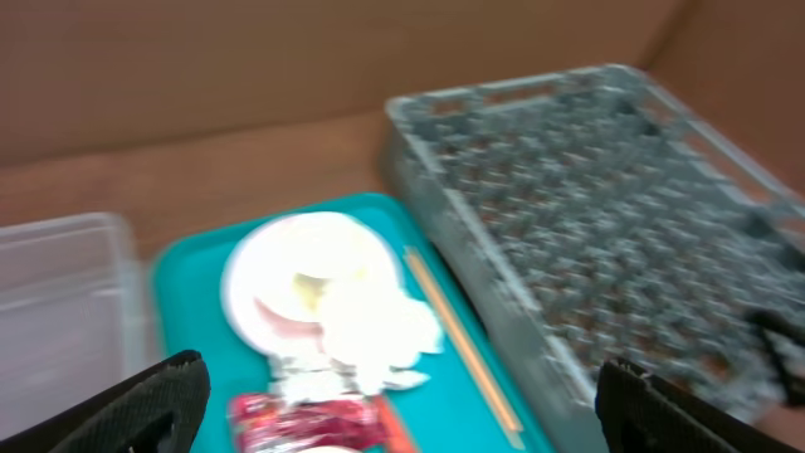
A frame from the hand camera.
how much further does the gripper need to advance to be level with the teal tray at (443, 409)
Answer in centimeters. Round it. 22 centimeters
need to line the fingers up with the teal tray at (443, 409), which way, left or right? Right
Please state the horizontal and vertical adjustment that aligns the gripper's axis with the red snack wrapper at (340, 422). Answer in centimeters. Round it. Left by 5 centimeters / down by 24 centimeters
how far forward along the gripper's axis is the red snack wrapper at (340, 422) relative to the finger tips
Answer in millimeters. 173 millimeters
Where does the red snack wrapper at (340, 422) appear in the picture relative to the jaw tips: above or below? Below
